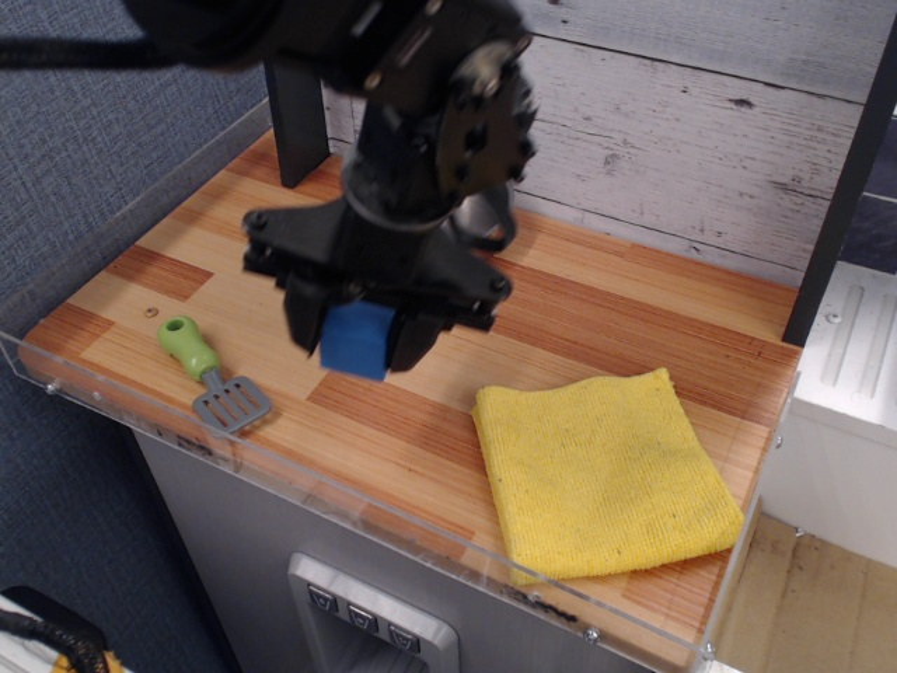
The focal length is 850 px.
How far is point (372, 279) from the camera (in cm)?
31.3
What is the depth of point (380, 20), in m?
0.194
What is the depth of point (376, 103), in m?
0.207
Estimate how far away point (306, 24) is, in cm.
17.9
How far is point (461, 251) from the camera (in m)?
0.328
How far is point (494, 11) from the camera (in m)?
0.202
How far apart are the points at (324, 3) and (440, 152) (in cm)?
6.6
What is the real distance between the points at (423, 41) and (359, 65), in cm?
1.6
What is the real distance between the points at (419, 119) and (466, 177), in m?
0.022
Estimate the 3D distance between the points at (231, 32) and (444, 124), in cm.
7.8
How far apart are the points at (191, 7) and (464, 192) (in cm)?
12.7
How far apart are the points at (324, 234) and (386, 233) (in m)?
0.037
